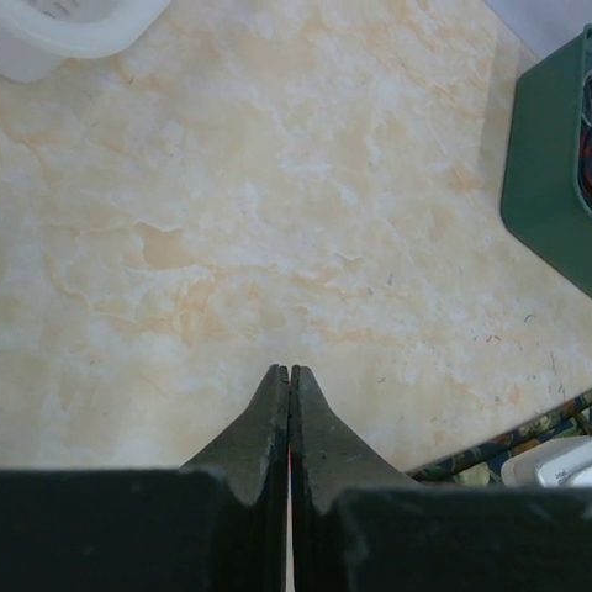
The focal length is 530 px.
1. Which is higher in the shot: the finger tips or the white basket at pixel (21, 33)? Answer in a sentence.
In the shot, the white basket at pixel (21, 33) appears higher than the finger tips.
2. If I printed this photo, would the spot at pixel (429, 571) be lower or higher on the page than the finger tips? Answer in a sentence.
In the photo, the spot at pixel (429, 571) appears lower than the finger tips.
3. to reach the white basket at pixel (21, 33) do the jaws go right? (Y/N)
N
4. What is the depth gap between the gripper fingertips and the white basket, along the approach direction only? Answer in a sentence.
Along where the gripper points, the separation between its tips and the white basket is 4.8in.
